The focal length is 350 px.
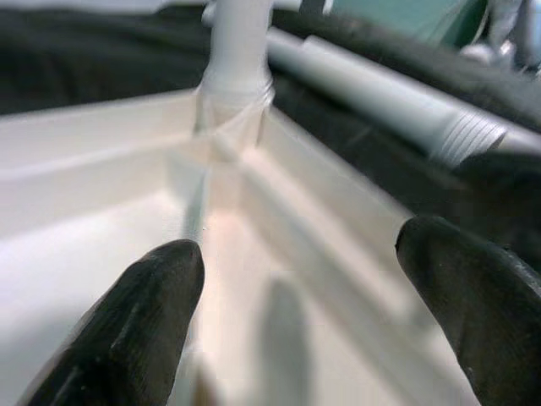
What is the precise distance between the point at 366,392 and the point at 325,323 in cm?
2.9

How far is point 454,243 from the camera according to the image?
8.2 centimetres

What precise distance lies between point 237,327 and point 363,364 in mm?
51

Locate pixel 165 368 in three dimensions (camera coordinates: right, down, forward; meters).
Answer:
(-0.023, 0.035, 0.072)

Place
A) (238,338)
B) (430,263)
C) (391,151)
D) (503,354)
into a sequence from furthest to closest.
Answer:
(391,151) > (238,338) > (430,263) > (503,354)

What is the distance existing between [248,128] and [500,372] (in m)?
0.188

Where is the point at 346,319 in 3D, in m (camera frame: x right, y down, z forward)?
(0.031, 0.049, 0.147)

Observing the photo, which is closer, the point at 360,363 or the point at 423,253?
the point at 423,253

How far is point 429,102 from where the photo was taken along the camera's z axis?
0.846 ft

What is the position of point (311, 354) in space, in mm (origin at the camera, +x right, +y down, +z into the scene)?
(15, 59, 134)

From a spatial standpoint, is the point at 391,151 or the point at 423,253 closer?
the point at 423,253

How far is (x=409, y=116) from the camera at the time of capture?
26.5cm

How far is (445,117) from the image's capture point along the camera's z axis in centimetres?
25.0

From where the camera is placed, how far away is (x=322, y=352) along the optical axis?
0.136 meters

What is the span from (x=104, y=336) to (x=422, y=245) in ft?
0.256

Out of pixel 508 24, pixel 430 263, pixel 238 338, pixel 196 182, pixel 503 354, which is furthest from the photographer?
pixel 508 24

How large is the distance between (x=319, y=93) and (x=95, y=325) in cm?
28.9

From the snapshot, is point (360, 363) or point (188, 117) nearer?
point (360, 363)

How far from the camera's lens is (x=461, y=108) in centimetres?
25.0

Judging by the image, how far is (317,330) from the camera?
14.2 centimetres

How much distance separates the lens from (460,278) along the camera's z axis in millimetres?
76

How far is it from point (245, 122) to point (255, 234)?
81 mm

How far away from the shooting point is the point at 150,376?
66mm
